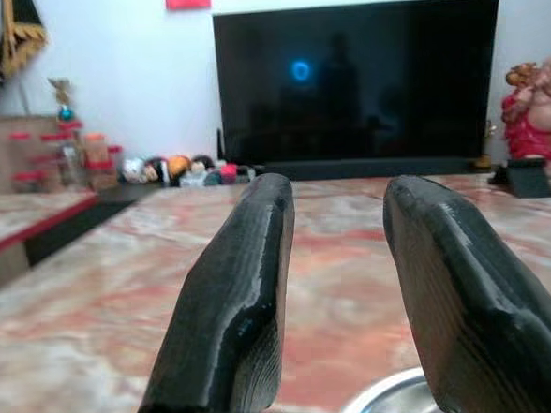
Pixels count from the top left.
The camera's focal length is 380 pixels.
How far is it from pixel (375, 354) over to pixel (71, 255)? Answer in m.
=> 0.462
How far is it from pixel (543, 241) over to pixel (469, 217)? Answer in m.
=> 0.519
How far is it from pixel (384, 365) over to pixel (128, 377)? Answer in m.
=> 0.200
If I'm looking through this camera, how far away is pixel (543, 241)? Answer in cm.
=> 48.1
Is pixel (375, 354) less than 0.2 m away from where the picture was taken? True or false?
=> false
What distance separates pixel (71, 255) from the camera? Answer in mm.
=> 559
